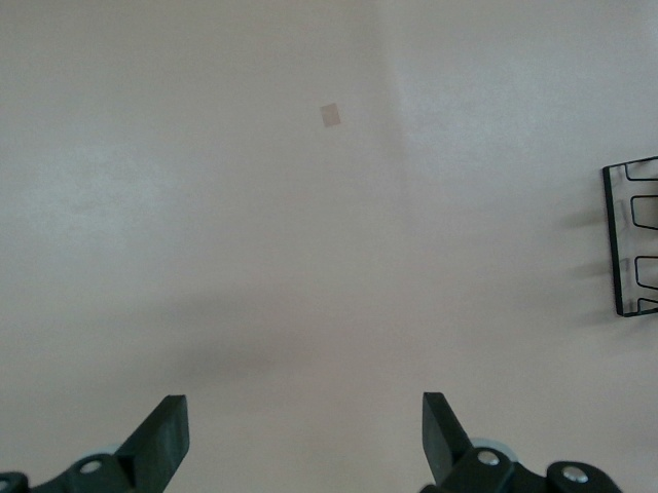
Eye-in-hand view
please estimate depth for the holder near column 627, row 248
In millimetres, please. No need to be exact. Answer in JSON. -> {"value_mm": 582}
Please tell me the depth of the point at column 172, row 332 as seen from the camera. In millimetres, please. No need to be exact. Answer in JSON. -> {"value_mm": 603}
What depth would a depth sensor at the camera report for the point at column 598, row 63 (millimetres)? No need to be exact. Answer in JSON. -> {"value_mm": 553}
